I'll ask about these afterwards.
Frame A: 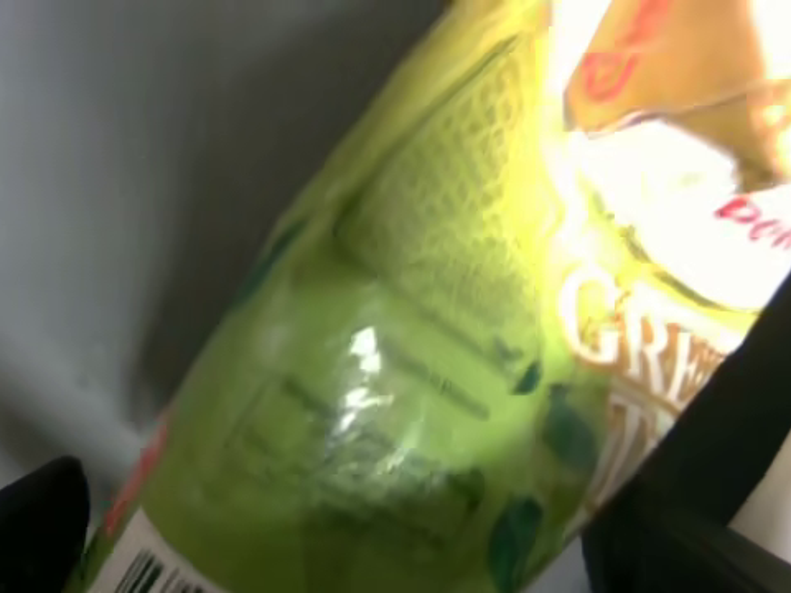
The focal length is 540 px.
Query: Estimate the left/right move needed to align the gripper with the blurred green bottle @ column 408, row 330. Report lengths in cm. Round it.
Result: 1 cm to the right
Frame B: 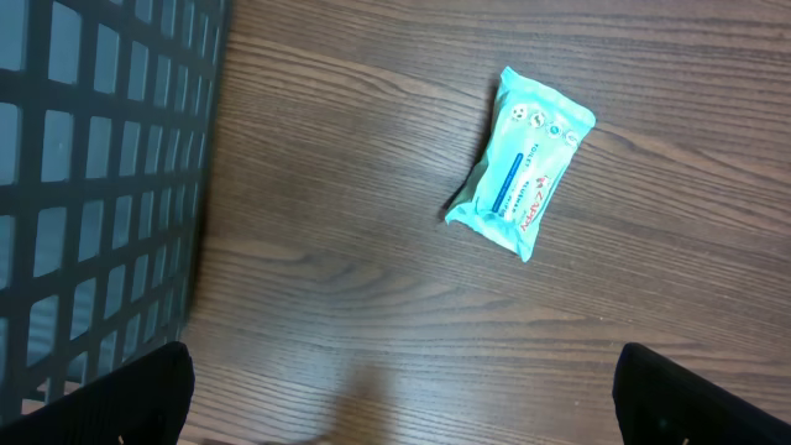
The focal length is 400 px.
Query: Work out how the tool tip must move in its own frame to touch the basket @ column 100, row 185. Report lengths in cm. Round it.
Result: 13 cm to the left / 1 cm up / 10 cm forward
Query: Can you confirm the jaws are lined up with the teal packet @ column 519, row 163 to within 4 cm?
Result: no
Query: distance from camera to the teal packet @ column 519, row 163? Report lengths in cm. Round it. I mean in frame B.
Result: 30 cm
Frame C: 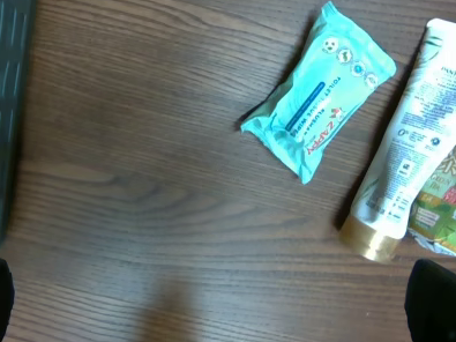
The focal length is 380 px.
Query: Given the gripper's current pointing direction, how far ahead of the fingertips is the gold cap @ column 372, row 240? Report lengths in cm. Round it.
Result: 17 cm
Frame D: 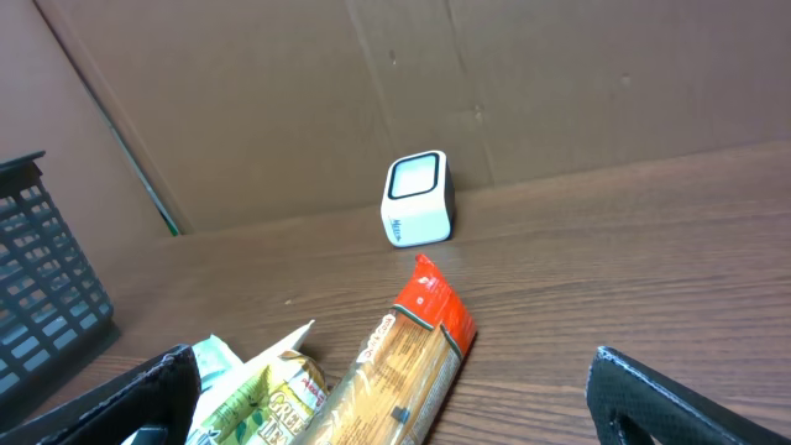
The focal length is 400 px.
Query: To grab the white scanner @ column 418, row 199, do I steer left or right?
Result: right
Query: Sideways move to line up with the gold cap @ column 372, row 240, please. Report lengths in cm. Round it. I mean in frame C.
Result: 14 cm to the right
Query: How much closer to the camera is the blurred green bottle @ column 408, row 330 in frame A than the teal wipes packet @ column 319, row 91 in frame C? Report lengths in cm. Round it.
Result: 23 cm
